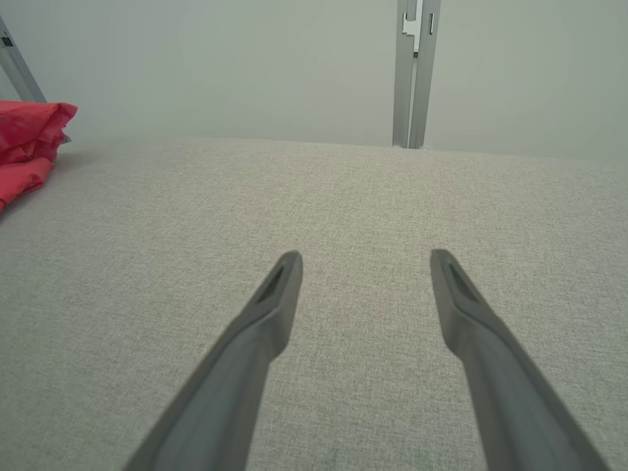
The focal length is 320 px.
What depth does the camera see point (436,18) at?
That's 582 mm.

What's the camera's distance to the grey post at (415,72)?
The depth is 655 mm.

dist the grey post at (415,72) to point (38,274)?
I get 689 mm.

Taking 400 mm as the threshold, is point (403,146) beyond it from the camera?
Yep.

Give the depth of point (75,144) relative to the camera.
Point (75,144) sits about 580 mm away.

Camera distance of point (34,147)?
Maybe 455 mm.

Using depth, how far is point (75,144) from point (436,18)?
Close to 686 mm.

